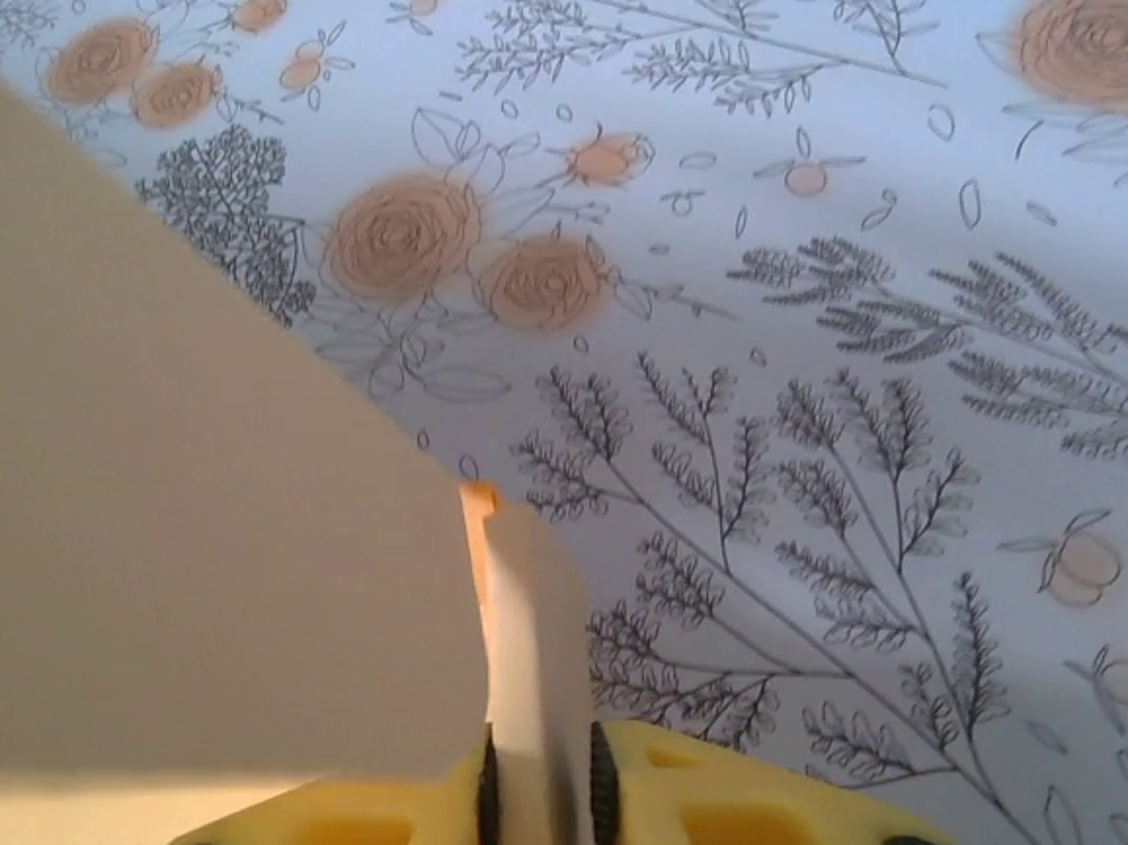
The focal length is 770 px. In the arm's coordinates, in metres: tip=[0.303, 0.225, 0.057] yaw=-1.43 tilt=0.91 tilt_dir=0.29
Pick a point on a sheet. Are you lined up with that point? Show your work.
Sheet: pixel (771, 287)
Where the gripper would land if lowered straight down: (596, 783)
Offset right in the picture: about 0.043 m
Offset up in the picture: about 0.098 m
Picture right, in the arm's axes = (cos(yaw), sin(yaw)) = (cos(-1.43), sin(-1.43)) = (0.140, -0.990)
Picture up, in the arm's axes = (-sin(yaw), cos(yaw)) = (0.990, 0.140)
Move = offset right * picture right + offset up * picture up = 0.043 * (0.140, -0.990) + 0.098 * (0.990, 0.140) = (0.103, -0.029) m
New position = tip + move = (0.303, 0.225) + (0.103, -0.029) = (0.406, 0.196) m
Length of the move = sqrt(0.103^2 + (-0.029)^2) = 0.107 m
Lined up (within 0.02 m)? 0.107 >= 0.02, so no
